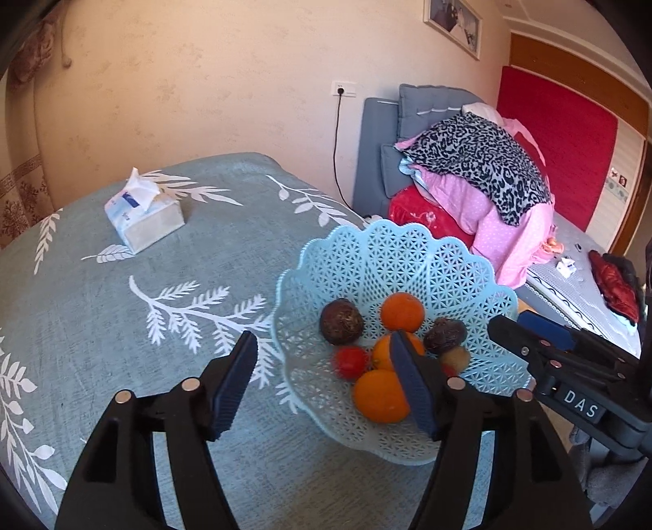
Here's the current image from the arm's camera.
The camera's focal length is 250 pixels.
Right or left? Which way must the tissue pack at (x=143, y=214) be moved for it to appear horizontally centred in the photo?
right

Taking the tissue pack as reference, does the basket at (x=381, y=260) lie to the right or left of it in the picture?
right

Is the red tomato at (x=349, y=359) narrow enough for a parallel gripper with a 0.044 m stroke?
yes

